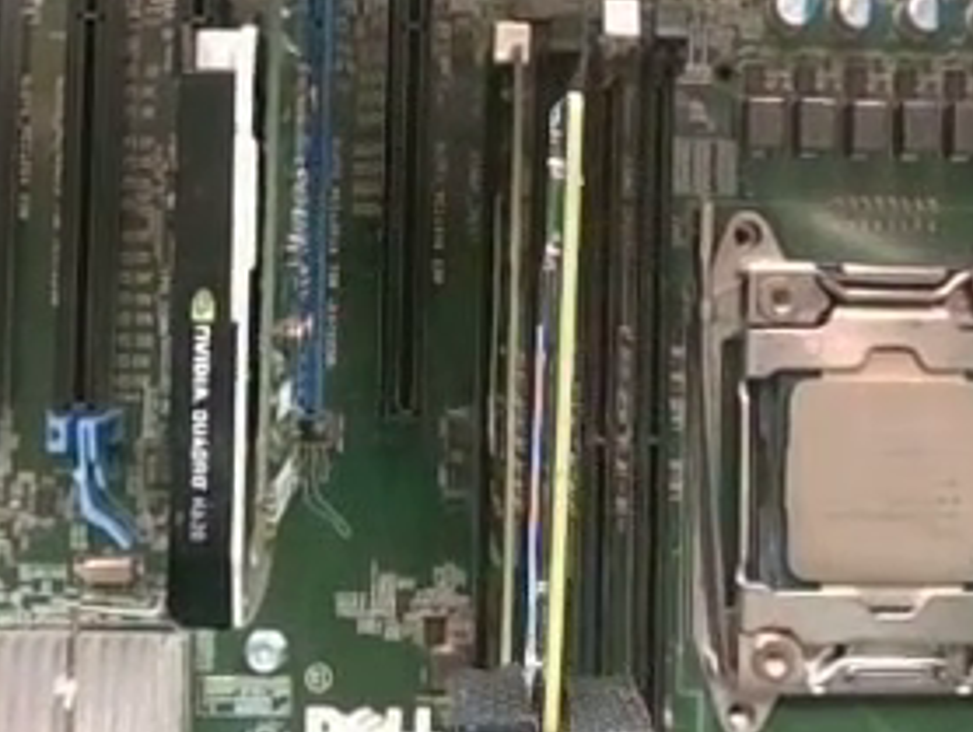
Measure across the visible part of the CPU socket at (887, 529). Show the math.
Real size ≈ 8.3 cm
Edges: (884, 266), (889, 693)
Size in pixels = √((889 − 884)² + (693 − 266)²) = 427 px
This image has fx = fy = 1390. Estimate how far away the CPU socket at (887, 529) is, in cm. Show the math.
Distance from the camera = focal length × real size ÷ size in pixels = 1390 × 8.3 ÷ 427 = 27.0 cm
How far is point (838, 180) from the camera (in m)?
0.277
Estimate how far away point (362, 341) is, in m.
0.272
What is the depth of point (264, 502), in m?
0.205
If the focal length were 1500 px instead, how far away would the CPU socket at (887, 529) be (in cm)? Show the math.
Distance from the camera = focal length × real size ÷ size in pixels = 1500 × 8.3 ÷ 427 = 29.2 cm
